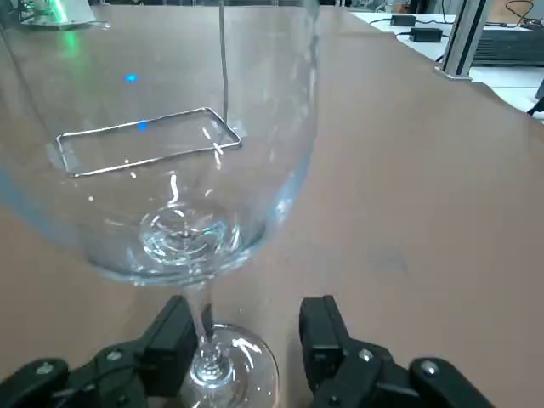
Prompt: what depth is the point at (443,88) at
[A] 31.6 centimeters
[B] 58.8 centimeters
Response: B

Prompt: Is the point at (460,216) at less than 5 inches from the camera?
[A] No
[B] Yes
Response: A

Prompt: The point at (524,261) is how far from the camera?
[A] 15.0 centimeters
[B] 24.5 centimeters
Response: B

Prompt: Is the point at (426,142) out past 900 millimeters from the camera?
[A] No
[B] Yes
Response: A

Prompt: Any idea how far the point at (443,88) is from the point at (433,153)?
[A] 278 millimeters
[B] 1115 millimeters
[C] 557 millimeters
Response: A

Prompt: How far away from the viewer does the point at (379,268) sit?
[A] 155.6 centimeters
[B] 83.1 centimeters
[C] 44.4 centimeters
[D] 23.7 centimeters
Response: D

